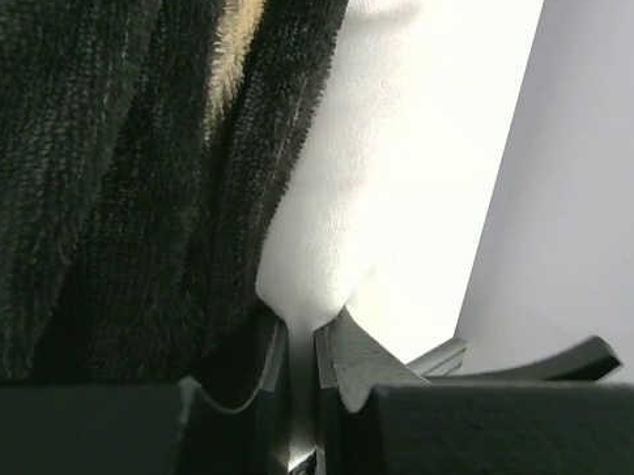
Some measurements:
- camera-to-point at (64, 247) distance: 93 mm.
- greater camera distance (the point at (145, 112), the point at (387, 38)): The point at (387, 38).
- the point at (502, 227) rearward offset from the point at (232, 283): 698 mm.
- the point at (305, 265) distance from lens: 115 mm.
